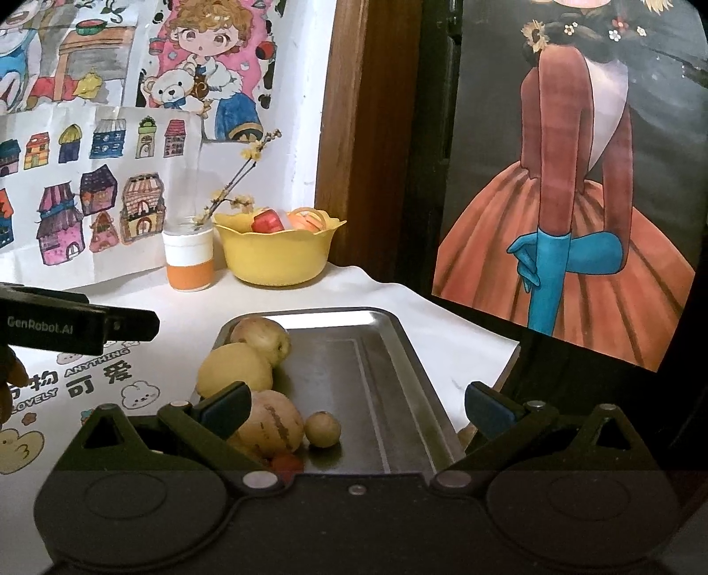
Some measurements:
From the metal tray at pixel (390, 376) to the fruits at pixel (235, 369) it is 0.142 m.
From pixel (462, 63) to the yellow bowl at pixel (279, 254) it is 0.575 m.
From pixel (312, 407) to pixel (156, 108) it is 0.471 m.
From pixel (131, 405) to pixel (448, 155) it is 0.705 m.
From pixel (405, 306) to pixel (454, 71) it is 0.537 m.
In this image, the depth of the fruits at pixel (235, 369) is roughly 0.235 m.
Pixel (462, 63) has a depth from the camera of 0.551 m.
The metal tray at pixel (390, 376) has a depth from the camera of 0.304 m.
